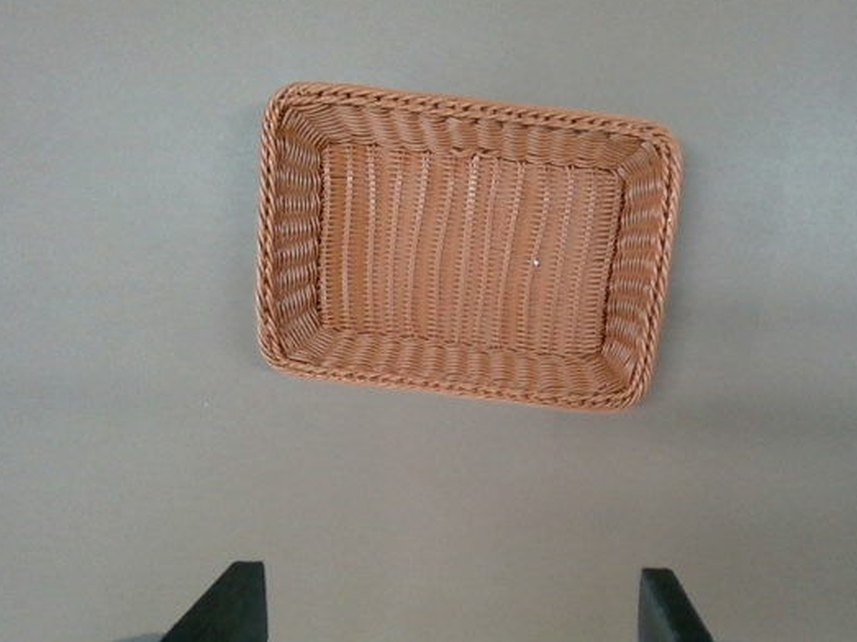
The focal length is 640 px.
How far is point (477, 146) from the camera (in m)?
0.560
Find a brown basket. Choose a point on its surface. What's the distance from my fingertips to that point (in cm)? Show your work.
Where the fingertips would meet: pixel (453, 602), depth: about 16.4 cm
Brown basket: pixel (467, 248), depth: about 58.9 cm
Ahead = object depth - fingertip depth = 58.9 - 16.4 = 42.5 cm
Right of the fingertips: about -1.3 cm
Down from the fingertips: about -16.8 cm
Straight-line distance = sqrt(ahead^2 + right^2 + down^2) = sqrt(42.5^2 + (-1.3)^2 + (-16.8)^2) = 45.7 cm
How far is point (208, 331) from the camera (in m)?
0.615
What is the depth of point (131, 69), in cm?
56.6
